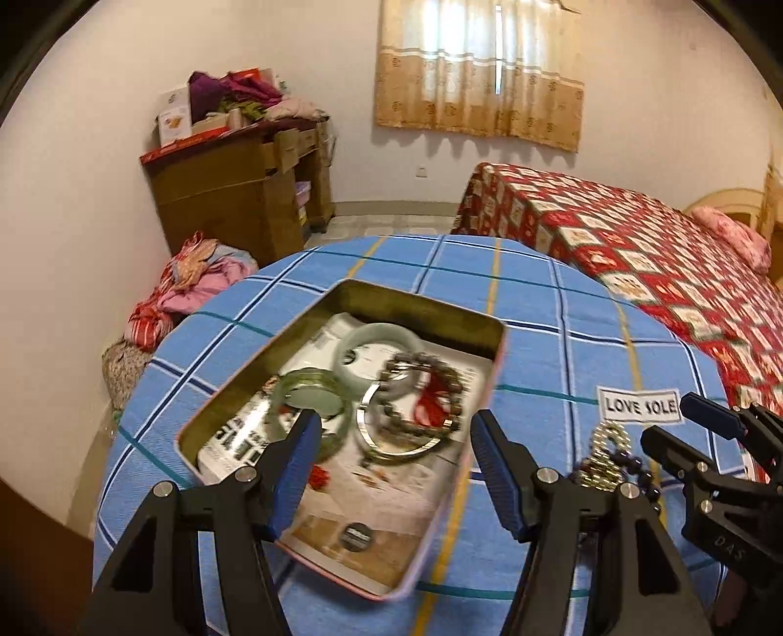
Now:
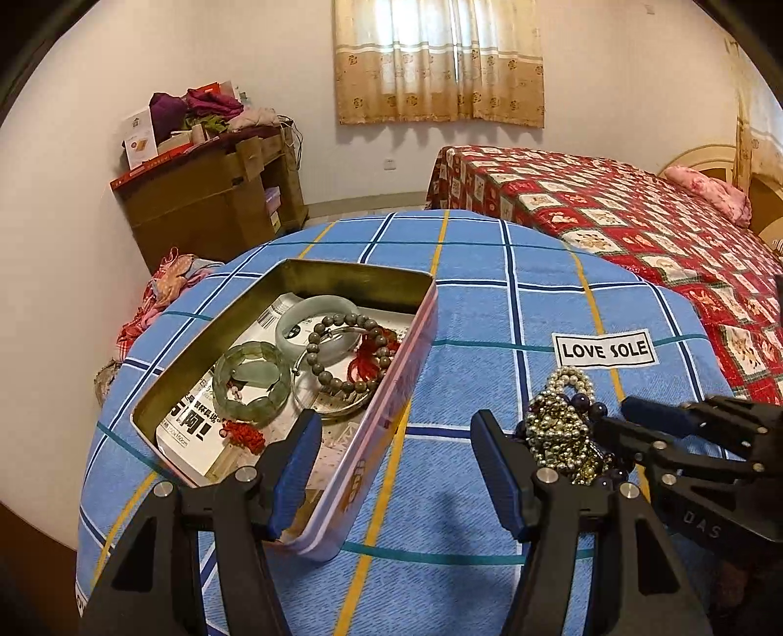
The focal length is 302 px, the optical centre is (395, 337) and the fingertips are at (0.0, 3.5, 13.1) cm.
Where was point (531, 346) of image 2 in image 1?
[579, 398]
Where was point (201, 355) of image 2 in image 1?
[252, 375]
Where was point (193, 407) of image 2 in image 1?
[242, 432]
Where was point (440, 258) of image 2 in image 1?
[496, 295]
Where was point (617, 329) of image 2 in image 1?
[652, 386]
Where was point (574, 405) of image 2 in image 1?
[614, 459]
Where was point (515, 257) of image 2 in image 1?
[565, 302]
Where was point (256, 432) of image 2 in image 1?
[319, 468]
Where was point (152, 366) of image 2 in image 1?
[187, 373]
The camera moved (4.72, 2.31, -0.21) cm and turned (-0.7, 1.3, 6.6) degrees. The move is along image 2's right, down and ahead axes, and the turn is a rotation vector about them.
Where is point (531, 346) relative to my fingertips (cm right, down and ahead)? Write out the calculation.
Same point in image 1: (579, 398)
Lens distortion: too large to triangulate
Depth by eye: about 22.0 cm
Right of the camera: about 10.7 cm
Down from the camera: about 0.7 cm
Offset = (right, down, depth) - fingertips = (10.7, 0.7, 22.0) - (0.0, 3.5, 13.1) = (10.7, -2.8, 8.9) cm
Would the fingertips close on that exact spot? no
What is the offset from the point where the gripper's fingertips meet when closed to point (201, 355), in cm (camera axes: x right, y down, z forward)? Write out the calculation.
Same point in image 1: (252, 375)
Lens distortion: too large to triangulate
Depth by eye: about 19.4 cm
Right of the camera: about -14.7 cm
Down from the camera: about 1.4 cm
Offset = (right, down, depth) - fingertips = (-14.7, 1.4, 19.4) - (0.0, 3.5, 13.1) = (-14.7, -2.1, 6.3) cm
Would the fingertips close on that exact spot? no
